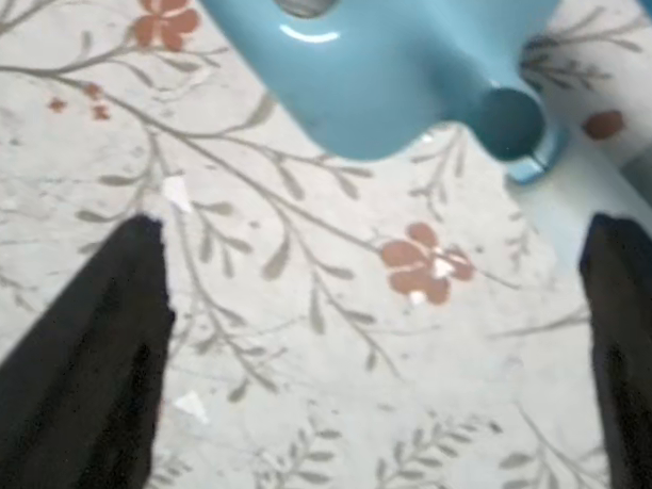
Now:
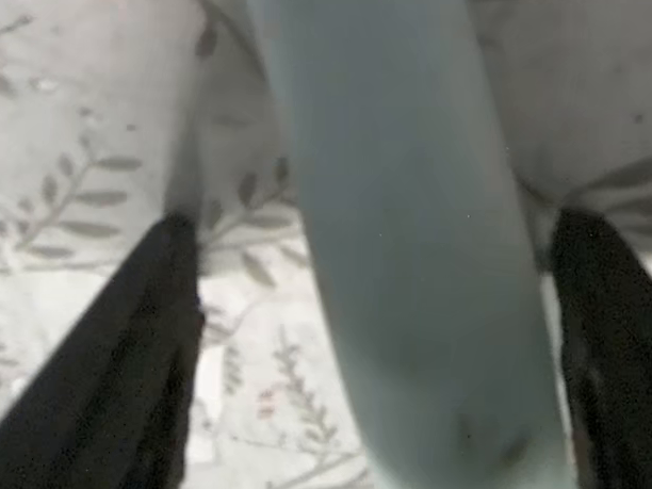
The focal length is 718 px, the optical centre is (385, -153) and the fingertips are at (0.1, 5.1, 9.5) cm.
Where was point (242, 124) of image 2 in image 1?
[391, 408]
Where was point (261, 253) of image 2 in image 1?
out of view
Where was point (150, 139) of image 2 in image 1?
[345, 419]
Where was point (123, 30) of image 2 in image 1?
[330, 356]
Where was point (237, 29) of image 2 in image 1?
[385, 354]
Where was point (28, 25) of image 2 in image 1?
[285, 353]
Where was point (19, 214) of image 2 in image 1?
[277, 467]
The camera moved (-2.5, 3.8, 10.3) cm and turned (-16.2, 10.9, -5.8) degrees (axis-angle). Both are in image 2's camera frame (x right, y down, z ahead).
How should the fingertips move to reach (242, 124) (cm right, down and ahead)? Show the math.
Match in image 1: (391, 408)
Lens distortion: small, but non-square pixels can throw off triangulation
Depth ≈ 9.0 cm
Right of the camera ≈ -1.8 cm
Down from the camera ≈ 3.2 cm
Offset = (right, down, depth) - fingertips = (-1.8, 3.2, 9.0) - (0.1, 5.1, 9.5) = (-1.9, -1.9, -0.5) cm
Would closing now pinch that exact spot? no
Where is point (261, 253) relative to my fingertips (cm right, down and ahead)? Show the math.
Match in image 1: out of view, so can't triangulate
Depth ≈ 9.9 cm
Right of the camera ≈ -1.7 cm
Down from the camera ≈ 5.2 cm
Offset = (right, down, depth) - fingertips = (-1.7, 5.2, 9.9) - (0.1, 5.1, 9.5) = (-1.8, 0.1, 0.4) cm
Would closing now pinch that exact spot? yes
